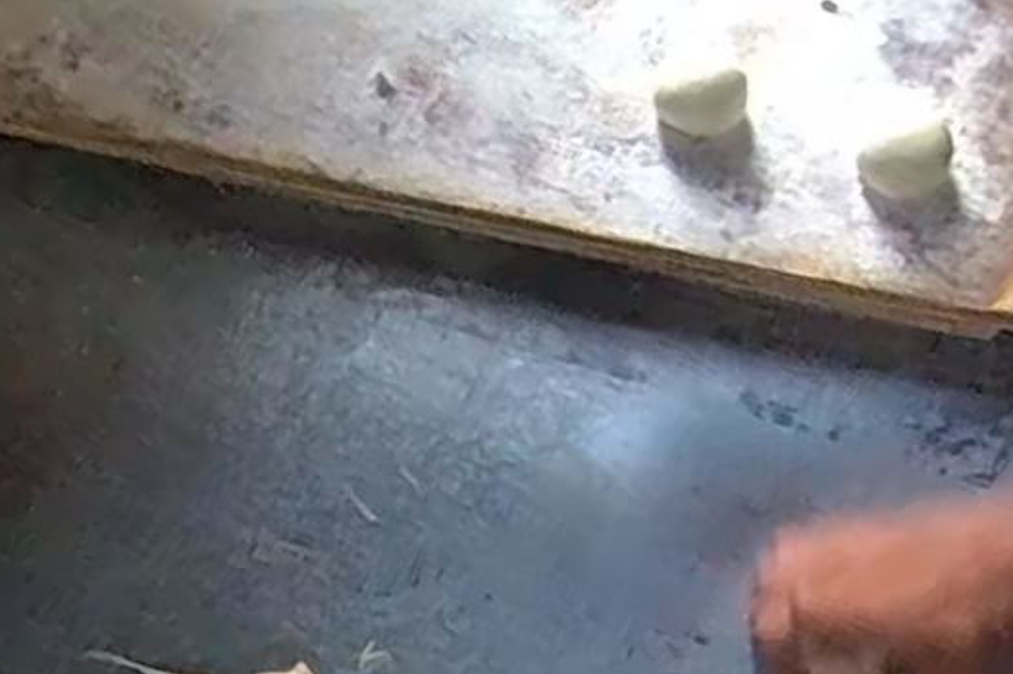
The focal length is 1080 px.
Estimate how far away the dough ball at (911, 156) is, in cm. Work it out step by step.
Edge pixels: (856, 162), (953, 162)
Physical span ≈ 4.4 cm
Apparent span = 953 - 856 = 97 px
Distance = focal length · physical span / apparent span = 1080 · 4.4 / 97 = 49.0 cm
